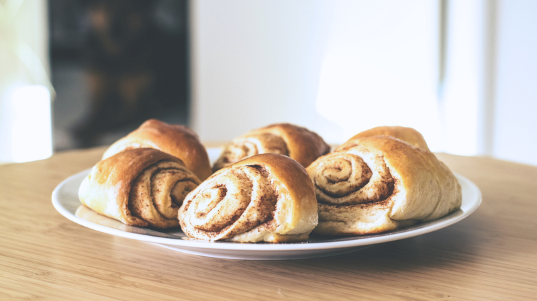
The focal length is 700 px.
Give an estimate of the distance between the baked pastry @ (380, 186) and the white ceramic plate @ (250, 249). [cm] 10.7 cm
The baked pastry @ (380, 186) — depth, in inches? 17.8 in
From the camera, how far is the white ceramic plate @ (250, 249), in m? 0.391 m
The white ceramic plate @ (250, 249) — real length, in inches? 10.0 in
